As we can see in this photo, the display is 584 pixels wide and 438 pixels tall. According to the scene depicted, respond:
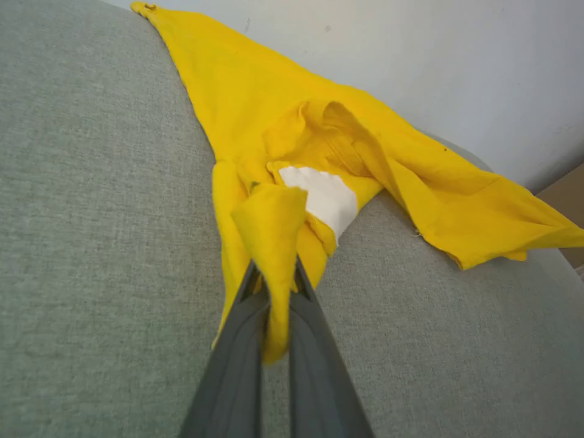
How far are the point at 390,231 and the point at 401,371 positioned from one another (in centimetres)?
10.4

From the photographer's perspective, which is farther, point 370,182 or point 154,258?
point 370,182

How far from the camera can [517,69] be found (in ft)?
2.072

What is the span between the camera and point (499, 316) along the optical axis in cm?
26.6

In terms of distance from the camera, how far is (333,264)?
19.8cm

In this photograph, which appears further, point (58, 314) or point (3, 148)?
point (3, 148)

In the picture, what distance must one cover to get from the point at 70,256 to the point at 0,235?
0.027 m

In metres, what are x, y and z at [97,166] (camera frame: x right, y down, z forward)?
(-0.102, -0.027, 0.153)

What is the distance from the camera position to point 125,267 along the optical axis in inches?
5.28

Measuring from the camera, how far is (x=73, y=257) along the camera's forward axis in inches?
4.96

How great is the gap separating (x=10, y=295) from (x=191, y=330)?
2.77 inches

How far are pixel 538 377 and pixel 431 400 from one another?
140mm

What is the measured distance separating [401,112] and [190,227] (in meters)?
0.635

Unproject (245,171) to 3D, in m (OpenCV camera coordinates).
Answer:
(-0.027, -0.027, 0.171)

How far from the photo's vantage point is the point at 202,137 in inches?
7.99

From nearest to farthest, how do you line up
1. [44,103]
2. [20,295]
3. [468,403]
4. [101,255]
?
[20,295] < [101,255] < [44,103] < [468,403]

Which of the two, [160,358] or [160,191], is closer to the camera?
[160,358]

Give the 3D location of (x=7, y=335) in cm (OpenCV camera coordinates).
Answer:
(-10.3, 4.2, 10.4)

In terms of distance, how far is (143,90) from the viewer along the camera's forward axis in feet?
0.679

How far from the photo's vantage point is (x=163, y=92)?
0.708 ft

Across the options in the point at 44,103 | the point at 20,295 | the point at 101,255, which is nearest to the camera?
the point at 20,295

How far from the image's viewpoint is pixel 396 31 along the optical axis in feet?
1.704

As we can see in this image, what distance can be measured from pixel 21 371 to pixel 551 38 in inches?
35.05
